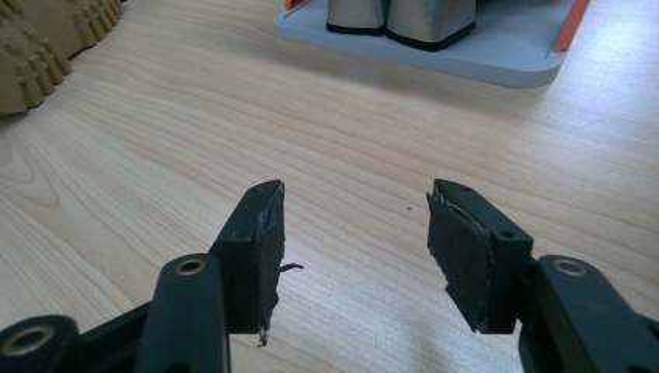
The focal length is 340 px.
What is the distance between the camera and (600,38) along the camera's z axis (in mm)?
243

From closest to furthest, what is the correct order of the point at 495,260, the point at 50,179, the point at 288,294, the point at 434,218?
the point at 495,260 < the point at 434,218 < the point at 288,294 < the point at 50,179

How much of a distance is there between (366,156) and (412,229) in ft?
0.182

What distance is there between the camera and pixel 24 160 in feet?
0.789

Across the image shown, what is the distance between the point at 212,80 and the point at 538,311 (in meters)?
0.278

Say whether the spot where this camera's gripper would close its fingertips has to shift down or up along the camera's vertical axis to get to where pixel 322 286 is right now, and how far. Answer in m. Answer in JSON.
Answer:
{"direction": "down", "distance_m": 0.037}

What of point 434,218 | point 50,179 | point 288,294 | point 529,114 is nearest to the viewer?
point 434,218

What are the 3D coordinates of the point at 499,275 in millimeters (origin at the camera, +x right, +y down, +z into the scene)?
(36, 19, 71)

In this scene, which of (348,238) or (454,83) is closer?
(348,238)

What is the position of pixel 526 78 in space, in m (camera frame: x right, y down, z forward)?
(0.126, -0.068, 0.214)

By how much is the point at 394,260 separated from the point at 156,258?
11.7 cm

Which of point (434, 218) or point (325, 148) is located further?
point (325, 148)

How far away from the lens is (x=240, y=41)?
321 millimetres

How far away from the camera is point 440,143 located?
195 mm

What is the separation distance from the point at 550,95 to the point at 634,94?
0.045 m

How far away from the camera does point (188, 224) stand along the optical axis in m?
0.181

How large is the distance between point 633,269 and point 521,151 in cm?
7.3

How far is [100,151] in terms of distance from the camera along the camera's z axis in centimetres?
23.5

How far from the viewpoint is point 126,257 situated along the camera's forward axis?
0.563 ft

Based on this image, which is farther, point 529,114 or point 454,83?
point 454,83

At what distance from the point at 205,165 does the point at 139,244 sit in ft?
0.196

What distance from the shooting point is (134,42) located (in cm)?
35.6

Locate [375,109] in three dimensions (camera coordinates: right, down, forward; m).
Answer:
(0.031, -0.051, 0.224)

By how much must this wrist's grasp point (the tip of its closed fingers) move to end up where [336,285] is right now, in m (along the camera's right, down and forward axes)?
(-0.005, 0.037, 0.034)

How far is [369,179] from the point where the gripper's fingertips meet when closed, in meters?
0.074

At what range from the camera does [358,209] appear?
17.2 centimetres

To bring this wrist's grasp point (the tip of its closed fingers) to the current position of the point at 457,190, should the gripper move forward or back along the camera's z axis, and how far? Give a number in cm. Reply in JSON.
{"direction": "back", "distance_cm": 2.2}
